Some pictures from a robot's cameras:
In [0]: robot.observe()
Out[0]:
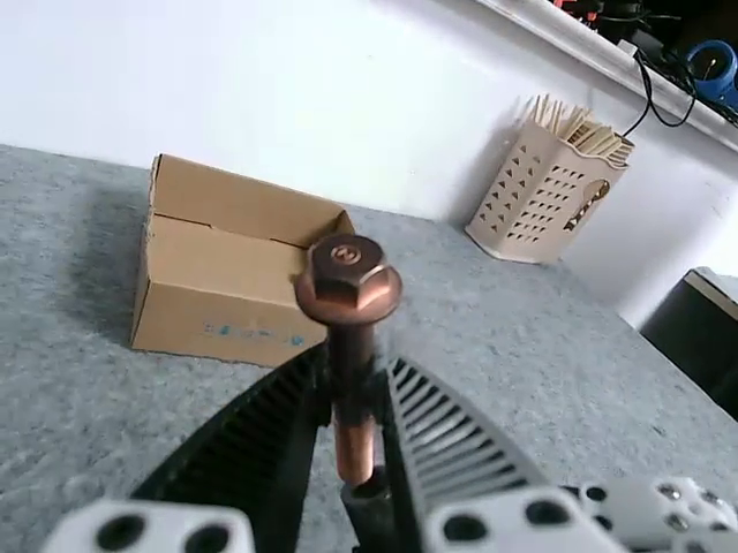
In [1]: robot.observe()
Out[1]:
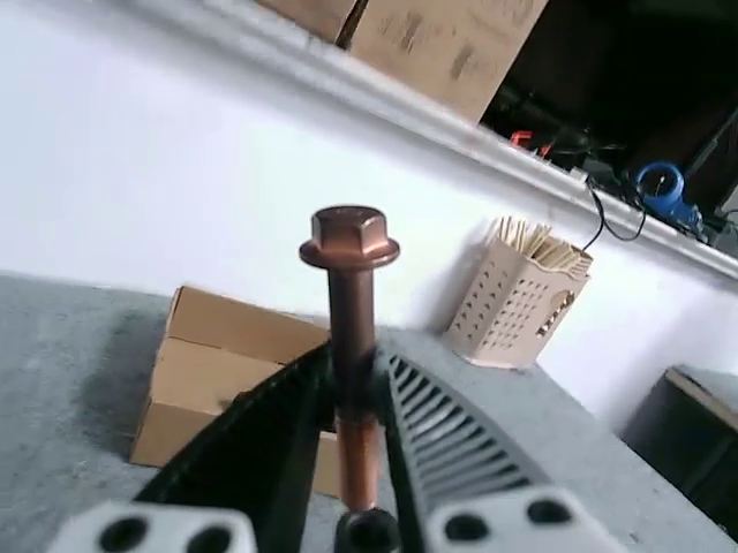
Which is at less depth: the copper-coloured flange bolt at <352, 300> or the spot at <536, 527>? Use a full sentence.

Of the copper-coloured flange bolt at <352, 300> and the spot at <536, 527>, the camera is closer to the spot at <536, 527>.

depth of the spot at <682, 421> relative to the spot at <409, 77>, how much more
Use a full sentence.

The distance from the camera to the spot at <682, 421> exceeds that to the spot at <409, 77> by 19.7 in.

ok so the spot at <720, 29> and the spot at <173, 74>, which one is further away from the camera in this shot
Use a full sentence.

Comparing the spot at <173, 74> and the spot at <720, 29>, the more distant object is the spot at <720, 29>.

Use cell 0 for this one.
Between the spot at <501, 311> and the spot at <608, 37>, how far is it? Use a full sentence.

The segment joining the spot at <608, 37> and the spot at <501, 311> has a length of 11.5 in.

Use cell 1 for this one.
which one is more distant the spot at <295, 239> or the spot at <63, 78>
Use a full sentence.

Looking at the spot at <295, 239> and the spot at <63, 78>, the one further back is the spot at <295, 239>.

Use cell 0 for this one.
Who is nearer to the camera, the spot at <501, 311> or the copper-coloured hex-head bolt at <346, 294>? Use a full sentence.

Between the copper-coloured hex-head bolt at <346, 294> and the spot at <501, 311>, the nearer to the camera turns out to be the copper-coloured hex-head bolt at <346, 294>.

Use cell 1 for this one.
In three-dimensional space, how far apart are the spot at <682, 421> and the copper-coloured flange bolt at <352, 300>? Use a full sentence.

In the real scene, the spot at <682, 421> and the copper-coloured flange bolt at <352, 300> are separated by 42.1 in, point to point.

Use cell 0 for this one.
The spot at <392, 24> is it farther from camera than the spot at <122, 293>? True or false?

True.

